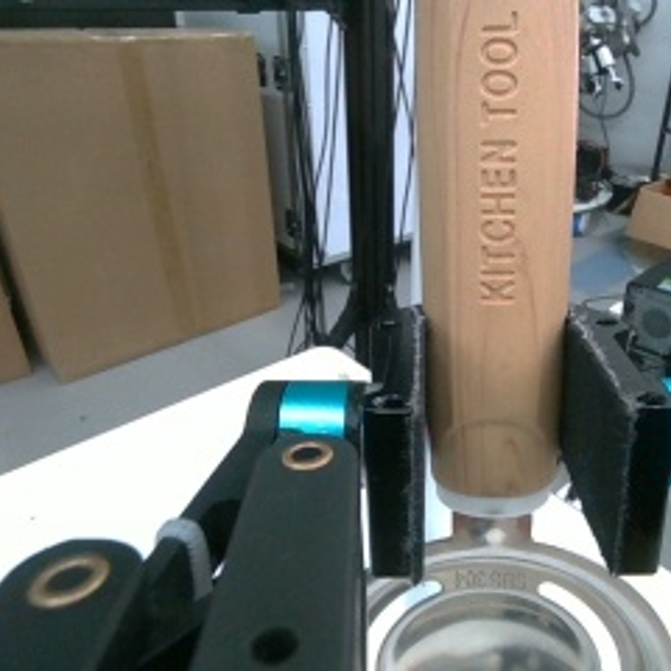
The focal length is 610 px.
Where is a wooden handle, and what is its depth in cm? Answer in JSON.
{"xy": [499, 46], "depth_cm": 8.7}
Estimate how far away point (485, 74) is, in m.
0.09
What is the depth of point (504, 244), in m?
0.09
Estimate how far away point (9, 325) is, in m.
1.65
